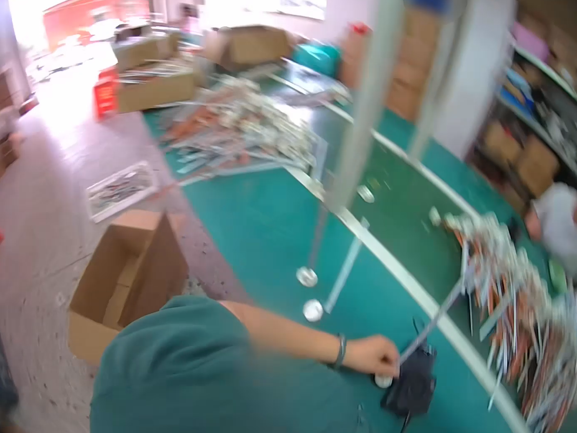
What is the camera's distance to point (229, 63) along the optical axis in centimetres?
130.3

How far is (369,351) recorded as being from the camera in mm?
370

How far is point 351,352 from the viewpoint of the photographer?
1.206 ft

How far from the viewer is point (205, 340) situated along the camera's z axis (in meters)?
0.20

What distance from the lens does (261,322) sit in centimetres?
35.1

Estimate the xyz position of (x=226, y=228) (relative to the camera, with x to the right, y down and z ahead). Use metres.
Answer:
(-0.150, 0.030, 0.613)

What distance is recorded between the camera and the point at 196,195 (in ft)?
2.25

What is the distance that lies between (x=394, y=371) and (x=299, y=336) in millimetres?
216

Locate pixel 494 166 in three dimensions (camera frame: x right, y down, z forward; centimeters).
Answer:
(144.7, -35.2, 133.4)

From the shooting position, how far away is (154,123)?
0.92m

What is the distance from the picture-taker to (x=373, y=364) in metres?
0.38

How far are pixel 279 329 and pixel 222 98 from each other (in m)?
0.80

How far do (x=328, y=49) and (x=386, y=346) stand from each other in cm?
259.0

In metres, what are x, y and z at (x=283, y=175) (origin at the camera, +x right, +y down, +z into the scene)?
(-0.014, -0.117, 0.735)

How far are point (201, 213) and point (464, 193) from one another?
90.7 centimetres

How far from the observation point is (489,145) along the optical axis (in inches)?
48.79

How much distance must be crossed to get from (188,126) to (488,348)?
3.703 feet
